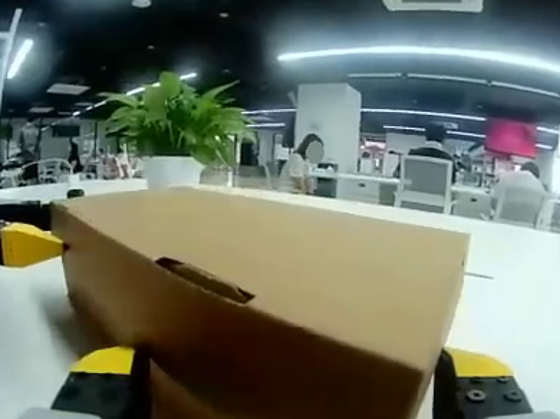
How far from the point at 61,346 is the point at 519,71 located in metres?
4.961

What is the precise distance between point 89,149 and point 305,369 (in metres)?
6.095

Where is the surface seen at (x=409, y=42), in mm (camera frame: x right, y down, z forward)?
(1584, -2062, 3053)

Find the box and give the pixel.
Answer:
(286, 314)

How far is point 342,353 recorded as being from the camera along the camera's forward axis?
2.39 inches

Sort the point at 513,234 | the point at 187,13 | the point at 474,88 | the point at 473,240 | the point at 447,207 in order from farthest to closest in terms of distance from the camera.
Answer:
the point at 474,88
the point at 187,13
the point at 447,207
the point at 513,234
the point at 473,240

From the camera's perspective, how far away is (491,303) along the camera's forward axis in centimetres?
26.3

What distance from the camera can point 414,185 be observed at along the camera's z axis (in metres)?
2.308

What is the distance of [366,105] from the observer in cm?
501.3

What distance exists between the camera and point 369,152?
16.587 feet

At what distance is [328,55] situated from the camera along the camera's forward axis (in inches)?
148.30

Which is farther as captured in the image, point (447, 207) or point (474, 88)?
point (474, 88)

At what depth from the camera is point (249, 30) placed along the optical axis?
325.3cm

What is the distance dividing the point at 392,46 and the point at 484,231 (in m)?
3.419

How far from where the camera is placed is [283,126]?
5028 millimetres

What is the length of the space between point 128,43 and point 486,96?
5.593m

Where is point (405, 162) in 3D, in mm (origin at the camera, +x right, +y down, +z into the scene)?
(1021, -384, 2298)

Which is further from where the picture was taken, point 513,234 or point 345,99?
point 345,99
